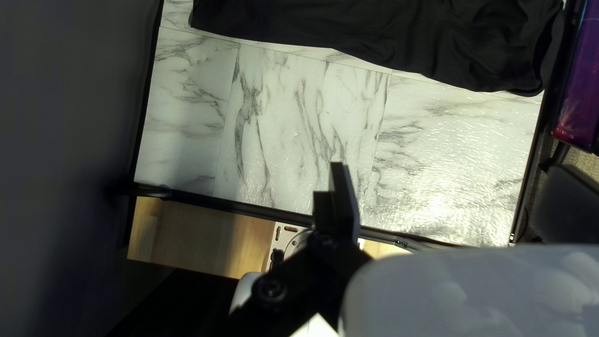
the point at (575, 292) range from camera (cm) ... 6.6
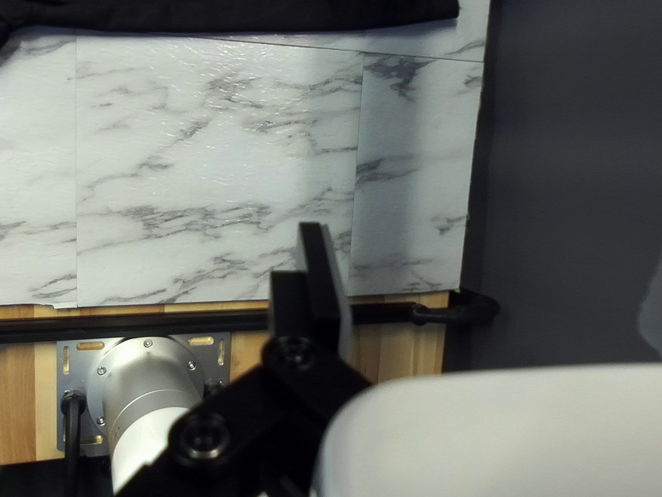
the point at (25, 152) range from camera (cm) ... 53.6
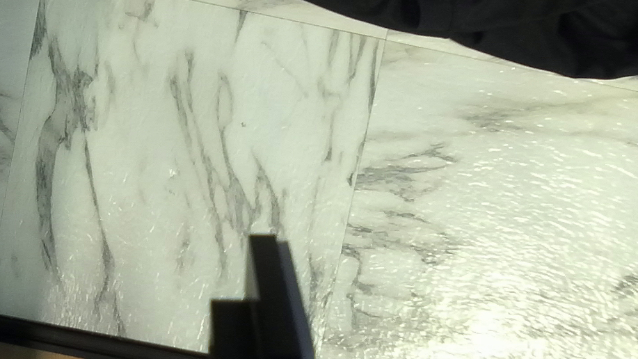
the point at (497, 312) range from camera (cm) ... 71.9
